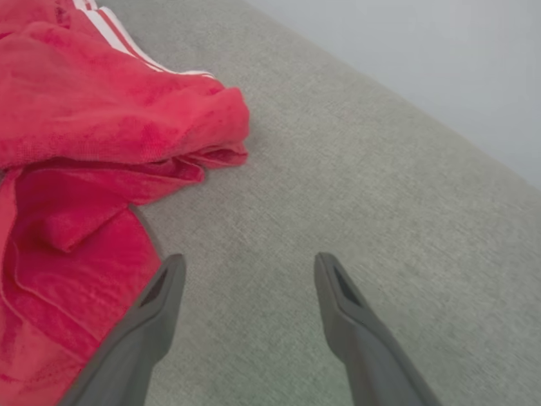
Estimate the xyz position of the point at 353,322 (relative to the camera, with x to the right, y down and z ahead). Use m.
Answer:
(0.020, 0.029, 0.078)

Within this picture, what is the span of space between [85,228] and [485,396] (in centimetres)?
23.3

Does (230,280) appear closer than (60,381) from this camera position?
No

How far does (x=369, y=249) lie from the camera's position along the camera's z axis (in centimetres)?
20.4

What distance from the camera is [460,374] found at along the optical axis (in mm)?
181

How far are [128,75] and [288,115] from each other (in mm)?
117

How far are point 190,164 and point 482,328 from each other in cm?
20.0

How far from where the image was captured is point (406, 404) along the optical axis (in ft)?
0.196

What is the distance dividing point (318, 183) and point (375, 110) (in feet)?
0.295

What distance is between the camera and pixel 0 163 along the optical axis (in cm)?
11.9

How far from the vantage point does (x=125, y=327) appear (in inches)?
2.74

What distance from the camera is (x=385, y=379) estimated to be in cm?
6.5

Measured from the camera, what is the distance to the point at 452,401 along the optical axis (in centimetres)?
17.4

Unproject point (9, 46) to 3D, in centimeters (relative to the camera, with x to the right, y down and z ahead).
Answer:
(-12.6, -7.6, 14.0)

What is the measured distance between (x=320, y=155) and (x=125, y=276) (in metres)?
0.149

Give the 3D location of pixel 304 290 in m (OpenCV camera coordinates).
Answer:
(0.019, 0.051, 0.185)

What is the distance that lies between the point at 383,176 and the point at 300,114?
7.6cm

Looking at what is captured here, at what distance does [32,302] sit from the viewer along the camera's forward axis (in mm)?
132

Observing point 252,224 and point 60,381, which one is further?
point 252,224

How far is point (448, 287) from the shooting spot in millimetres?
203
